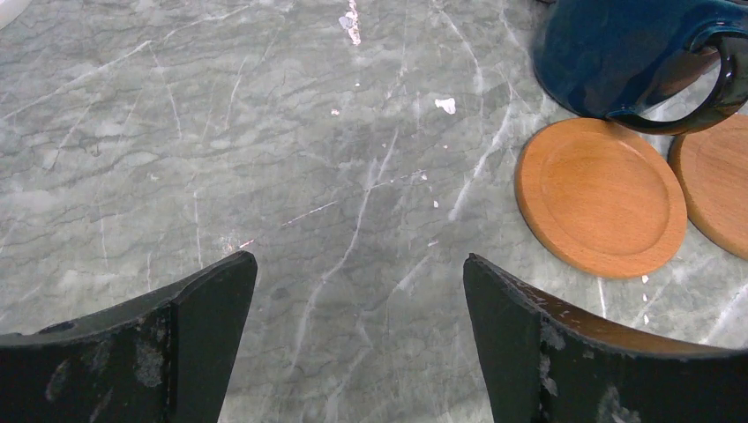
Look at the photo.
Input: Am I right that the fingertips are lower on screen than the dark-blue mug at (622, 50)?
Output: Yes.
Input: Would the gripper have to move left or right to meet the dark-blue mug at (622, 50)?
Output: Relative to the gripper, the dark-blue mug at (622, 50) is on the right.
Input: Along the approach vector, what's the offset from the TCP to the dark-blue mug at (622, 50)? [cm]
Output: The forward offset of the dark-blue mug at (622, 50) from the gripper's fingertips along the approach axis is 9.0 cm.
